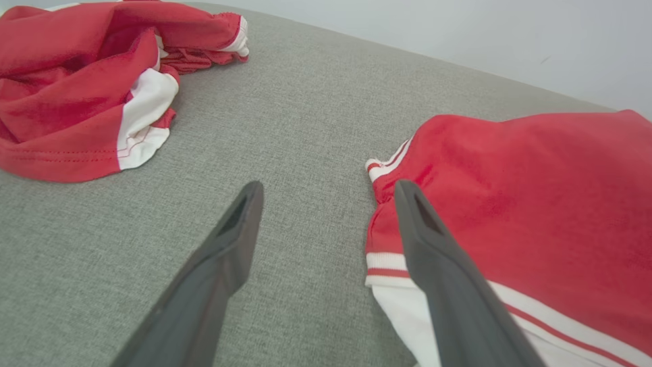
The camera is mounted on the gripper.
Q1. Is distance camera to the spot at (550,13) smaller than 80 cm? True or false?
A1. true

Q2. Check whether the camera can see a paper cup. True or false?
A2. false

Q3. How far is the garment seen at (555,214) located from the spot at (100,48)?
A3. 32.0 cm

